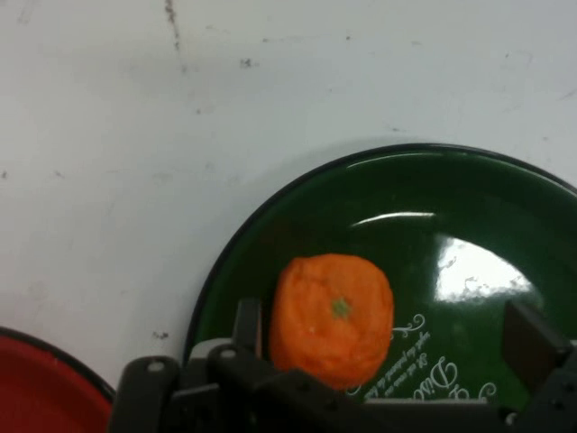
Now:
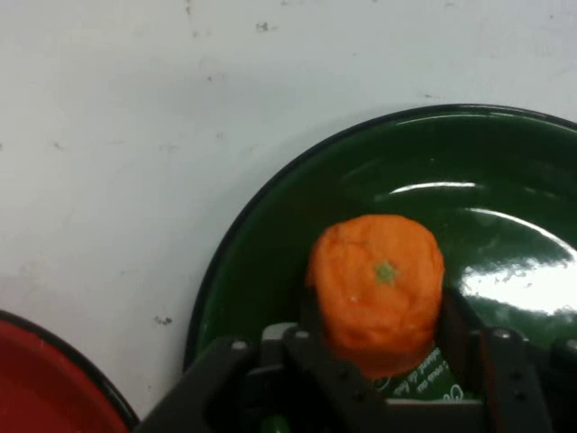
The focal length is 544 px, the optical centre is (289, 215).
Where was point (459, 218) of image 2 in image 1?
[422, 241]
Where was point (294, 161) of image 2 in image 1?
[275, 194]
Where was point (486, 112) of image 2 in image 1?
[443, 151]
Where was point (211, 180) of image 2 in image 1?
[201, 207]
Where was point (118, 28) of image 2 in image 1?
[113, 63]
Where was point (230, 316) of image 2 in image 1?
[219, 332]
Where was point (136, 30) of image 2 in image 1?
[130, 65]
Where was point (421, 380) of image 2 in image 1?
[387, 386]
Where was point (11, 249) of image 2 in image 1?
[19, 271]
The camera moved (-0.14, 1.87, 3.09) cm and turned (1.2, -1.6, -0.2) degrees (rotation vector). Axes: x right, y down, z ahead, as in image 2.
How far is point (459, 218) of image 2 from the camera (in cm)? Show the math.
Same point in image 1: (422, 241)
Lens distortion: small
Corrected for the turn = (422, 241) rotated by (-1.2, 1.6, 0.2) degrees = (438, 253)
Shift in y = 253 − 218 = 35 px
Pixels from centre = 253 − 215 = 38 px
Depth = (focal length × move down − pixels from centre × move ahead) ÷ shift = (544 × 1.87 − 38 × 3.09) ÷ 35 = (1017.28 − 117.42) ÷ 35 = 899.86 ÷ 35 = 25.7 cm
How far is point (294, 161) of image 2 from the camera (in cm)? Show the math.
Same point in image 1: (275, 194)
Lens distortion: small
Corrected for the turn = (275, 194) rotated by (-1.2, 1.6, 0.2) degrees = (290, 205)
Shift in y = 205 − 161 = 44 px
Pixels from centre = 205 − 215 = -10 px
Depth = (focal length × move down − pixels from centre × move ahead) ÷ shift = (544 × 1.87 − (-10) × 3.09) ÷ 44 = (1017.28 − (-30.9)) ÷ 44 = 1048.18 ÷ 44 = 23.8 cm
